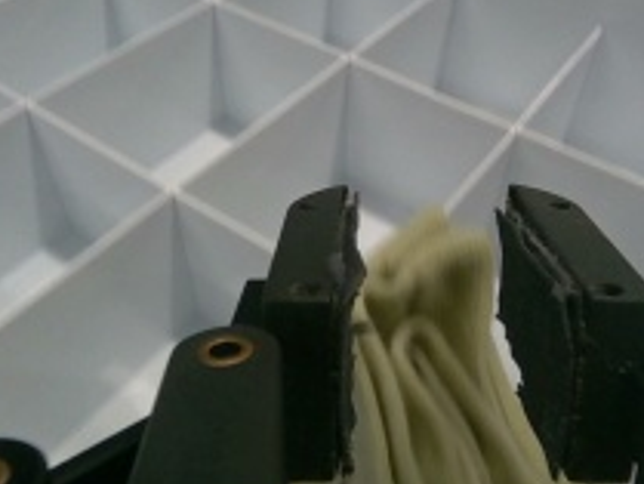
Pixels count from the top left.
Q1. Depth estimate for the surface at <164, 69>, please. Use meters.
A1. It's 0.243m away.

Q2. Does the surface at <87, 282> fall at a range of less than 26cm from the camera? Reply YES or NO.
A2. YES

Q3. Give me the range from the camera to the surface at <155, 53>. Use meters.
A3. The depth is 0.235m.

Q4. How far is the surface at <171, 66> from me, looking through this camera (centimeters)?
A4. Approximately 24.4cm.

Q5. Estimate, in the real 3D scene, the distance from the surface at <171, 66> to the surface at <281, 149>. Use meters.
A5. That's roughly 0.063m.

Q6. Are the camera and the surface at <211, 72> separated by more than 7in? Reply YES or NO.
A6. YES

